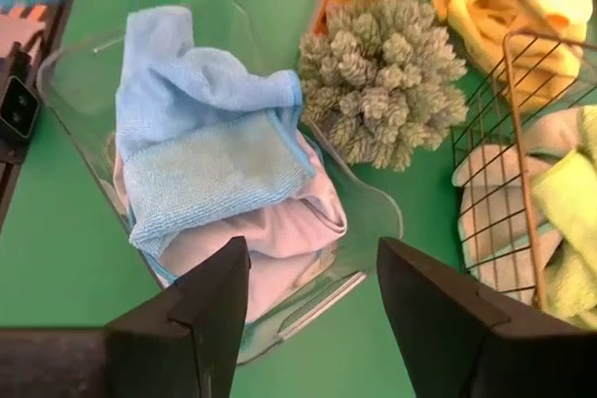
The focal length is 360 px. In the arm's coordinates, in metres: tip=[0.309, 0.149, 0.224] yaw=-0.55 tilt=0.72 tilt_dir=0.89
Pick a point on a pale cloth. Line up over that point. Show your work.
Pale cloth: pixel (286, 236)
Where the gripper would land: (263, 308)
Gap right in the image ≈ 0.014 m
Gap up in the image ≈ 0.052 m
Image right, in the arm's axes = (cos(yaw), sin(yaw)) = (cos(-0.55), sin(-0.55)) = (0.853, -0.523)
Image up, in the arm's axes = (-sin(yaw), cos(yaw)) = (0.523, 0.853)
Move = gap right * image right + gap up * image up = 0.014 * (0.853, -0.523) + 0.052 * (0.523, 0.853) = (0.039, 0.037) m
Target = tip + move = (0.309, 0.149) + (0.039, 0.037) = (0.348, 0.186) m
Distance to move = sqrt(0.039^2 + 0.037^2) = 0.054 m
Already lined up (within 0.02 m)? 0.054 >= 0.02, so no
